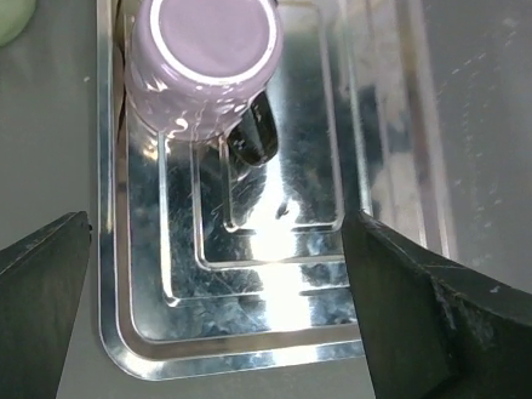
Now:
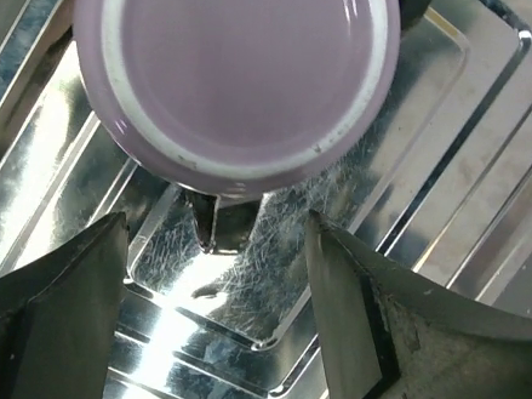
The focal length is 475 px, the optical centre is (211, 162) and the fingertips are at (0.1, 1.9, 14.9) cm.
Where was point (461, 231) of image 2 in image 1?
[389, 94]
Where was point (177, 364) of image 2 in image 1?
[299, 266]
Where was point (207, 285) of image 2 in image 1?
[280, 206]
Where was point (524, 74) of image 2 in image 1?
[350, 0]
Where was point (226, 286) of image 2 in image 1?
[290, 200]
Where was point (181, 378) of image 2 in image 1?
[307, 274]
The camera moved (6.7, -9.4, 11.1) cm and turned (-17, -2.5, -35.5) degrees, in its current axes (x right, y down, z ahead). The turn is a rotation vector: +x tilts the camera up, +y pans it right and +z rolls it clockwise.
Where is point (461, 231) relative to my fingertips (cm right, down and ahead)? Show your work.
Same point in image 1: (389, 94)
Lens distortion: small
Without the rotation = (389, 94) rotated by (17, 2.5, 35.5) degrees = (473, 83)
Parallax in y = 83 - 231 = -148 px
Pixels from centre = 83 - 162 = -79 px
Depth = (focal length * move down - pixels from centre * move ahead) / parallax = (475 * (-9.4) - (-79) * 11.1) / (-148) = (-4465 - (-876.9)) / (-148) = -3588.1 / (-148) = 24.2 cm
Right of the camera ~ 12.9 cm
Down from the camera ~ 3.5 cm
From the fingertips = (right, down, depth) - fingertips = (12.9, 3.5, 24.2) - (0.1, 1.9, 14.9) = (12.8, 1.6, 9.3) cm
Would closing now pinch that exact spot? no
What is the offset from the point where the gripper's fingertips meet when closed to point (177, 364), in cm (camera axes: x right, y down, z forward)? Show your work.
Same point in image 1: (299, 266)
Lens distortion: small
Without the rotation = (299, 266) rotated by (17, 2.5, 35.5) degrees = (283, 169)
Parallax in y = 169 - 364 = -195 px
Pixels from centre = 169 - 162 = 7 px
Depth = (focal length * move down - pixels from centre * move ahead) / parallax = (475 * (-9.4) - 7 * 11.1) / (-195) = (-4465 - 77.7) / (-195) = -4542.7 / (-195) = 23.3 cm
Right of the camera = (x - centre x) * depth / focal length = (177 - 211) * 23.3 / 475 = -1.7 cm
Down from the camera = (y - centre y) * depth / focal length = (364 - 162) * 23.3 / 475 = 9.9 cm
From the fingertips = (right, down, depth) - fingertips = (-1.7, 9.9, 23.3) - (0.1, 1.9, 14.9) = (-1.8, 8.0, 8.4) cm
Would closing now pinch that exact spot? no
